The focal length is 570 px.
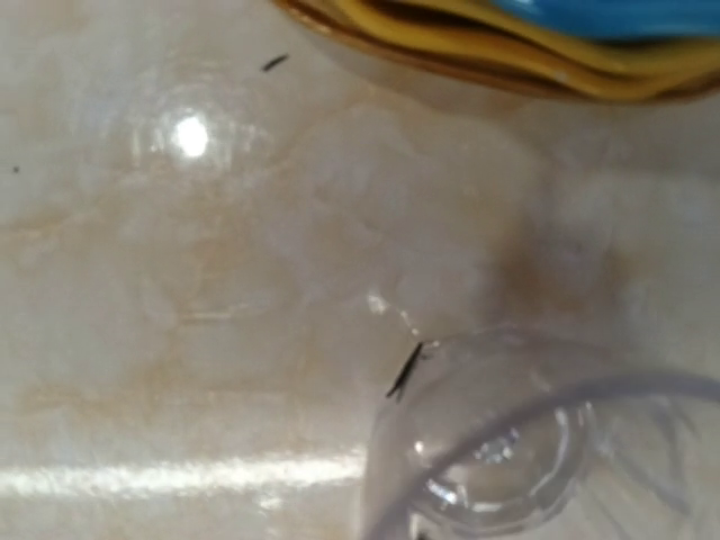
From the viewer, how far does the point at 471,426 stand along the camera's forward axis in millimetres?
159

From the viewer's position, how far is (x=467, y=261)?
157mm

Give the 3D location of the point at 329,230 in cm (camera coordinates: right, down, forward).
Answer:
(-0.7, -1.1, 15.6)

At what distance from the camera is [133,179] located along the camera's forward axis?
155 mm

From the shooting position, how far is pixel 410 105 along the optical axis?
15.3cm

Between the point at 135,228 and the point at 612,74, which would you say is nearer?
the point at 612,74

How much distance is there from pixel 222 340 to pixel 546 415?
0.313 ft

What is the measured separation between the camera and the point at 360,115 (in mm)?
153

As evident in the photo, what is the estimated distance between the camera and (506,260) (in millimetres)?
157

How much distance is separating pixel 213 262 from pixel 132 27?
0.236 ft

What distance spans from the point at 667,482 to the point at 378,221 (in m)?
0.122

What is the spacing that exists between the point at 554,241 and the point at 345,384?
0.233ft

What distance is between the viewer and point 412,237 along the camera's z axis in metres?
0.156

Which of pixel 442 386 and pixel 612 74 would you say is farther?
pixel 442 386

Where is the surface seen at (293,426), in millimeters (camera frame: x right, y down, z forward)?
(-18, 45, 162)

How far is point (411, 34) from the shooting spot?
4.26 inches

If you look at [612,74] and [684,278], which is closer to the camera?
[612,74]

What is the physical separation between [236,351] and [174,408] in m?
0.026

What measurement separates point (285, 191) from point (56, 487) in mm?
119

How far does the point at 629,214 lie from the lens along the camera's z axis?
0.155 metres

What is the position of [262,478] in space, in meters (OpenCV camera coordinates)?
(-0.027, 0.062, 0.163)
